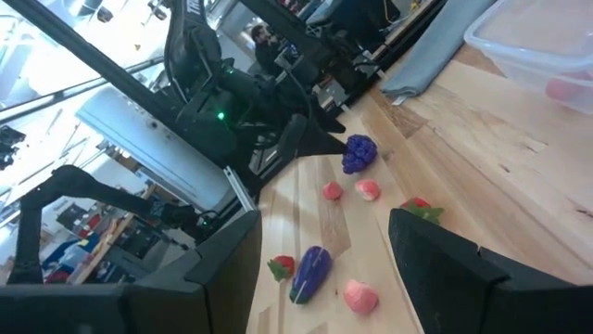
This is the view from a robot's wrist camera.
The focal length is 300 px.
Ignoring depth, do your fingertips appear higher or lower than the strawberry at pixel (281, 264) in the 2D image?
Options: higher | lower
higher
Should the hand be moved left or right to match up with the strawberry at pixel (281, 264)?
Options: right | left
left
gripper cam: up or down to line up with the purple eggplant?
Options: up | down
down
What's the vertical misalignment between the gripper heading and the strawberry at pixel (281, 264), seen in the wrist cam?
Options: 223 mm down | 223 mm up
223 mm down
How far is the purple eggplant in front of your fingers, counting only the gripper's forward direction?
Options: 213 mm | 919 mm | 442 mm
213 mm
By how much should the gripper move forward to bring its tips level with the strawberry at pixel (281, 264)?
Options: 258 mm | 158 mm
258 mm
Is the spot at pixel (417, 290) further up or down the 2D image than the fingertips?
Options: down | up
down
